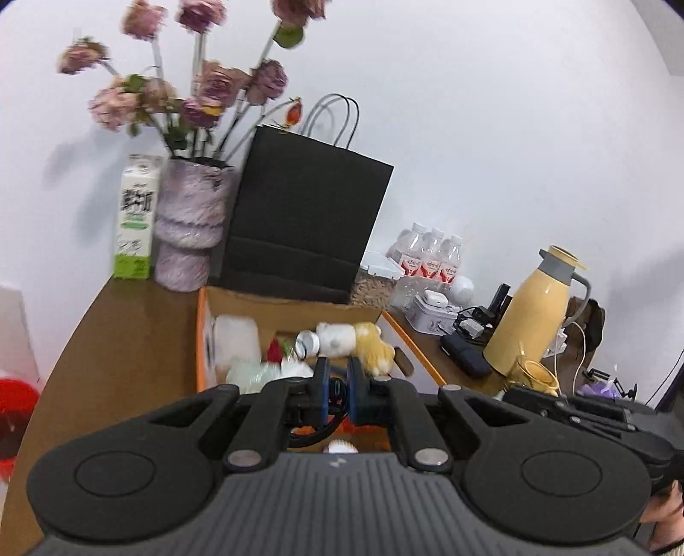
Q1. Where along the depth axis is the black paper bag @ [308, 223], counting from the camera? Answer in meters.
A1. 0.560 m

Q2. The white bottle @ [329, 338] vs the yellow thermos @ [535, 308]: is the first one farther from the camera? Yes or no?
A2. no

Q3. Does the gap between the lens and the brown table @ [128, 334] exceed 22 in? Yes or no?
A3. no

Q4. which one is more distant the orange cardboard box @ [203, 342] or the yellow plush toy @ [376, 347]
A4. the yellow plush toy

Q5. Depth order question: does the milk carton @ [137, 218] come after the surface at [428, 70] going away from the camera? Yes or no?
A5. no

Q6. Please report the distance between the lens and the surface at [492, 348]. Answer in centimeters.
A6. 68.0 cm

